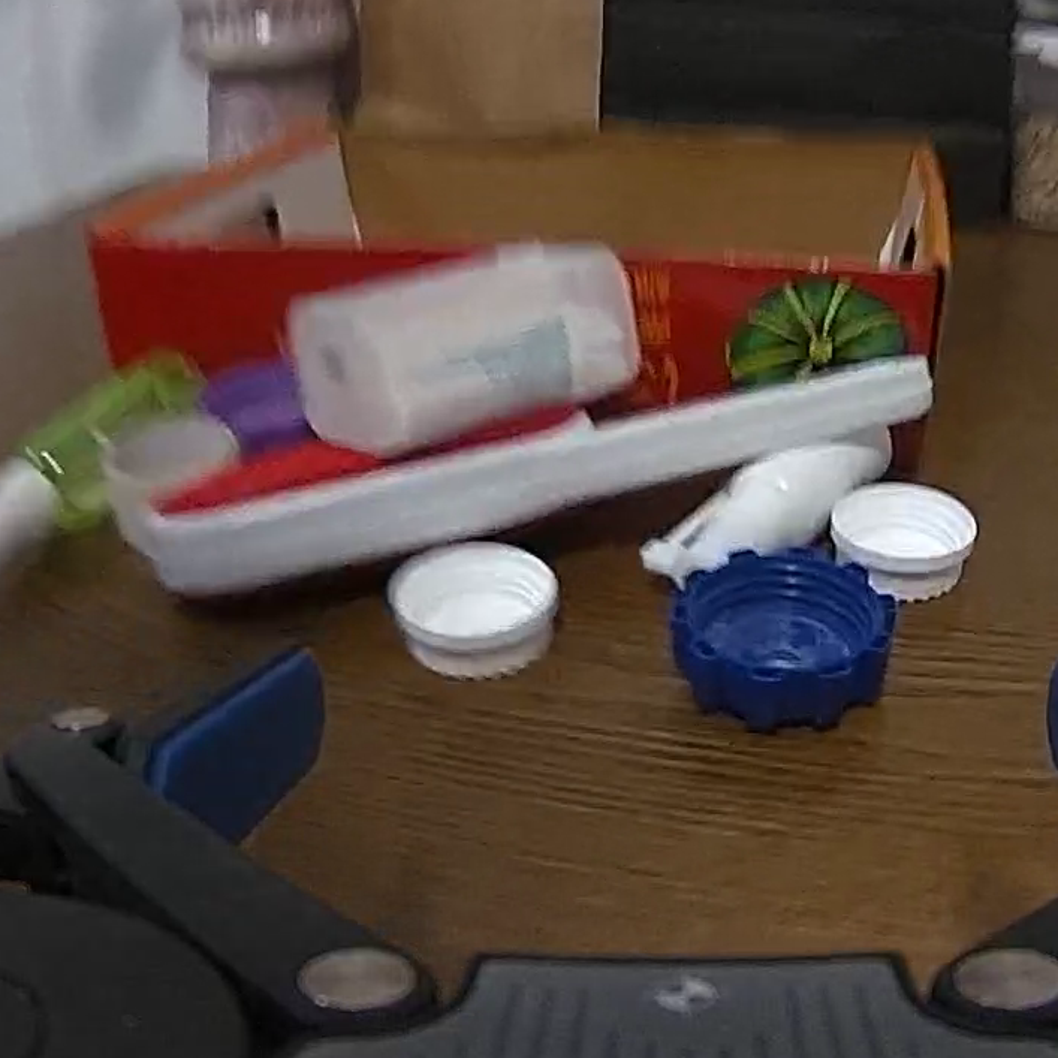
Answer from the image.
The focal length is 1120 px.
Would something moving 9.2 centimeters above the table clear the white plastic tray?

Yes.

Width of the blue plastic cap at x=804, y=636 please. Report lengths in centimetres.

5.1 centimeters.

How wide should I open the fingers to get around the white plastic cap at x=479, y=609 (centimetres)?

4.1 centimeters.

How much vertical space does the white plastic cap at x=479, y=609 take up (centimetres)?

1.7 centimeters.

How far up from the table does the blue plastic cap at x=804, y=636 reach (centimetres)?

2.1 centimeters.

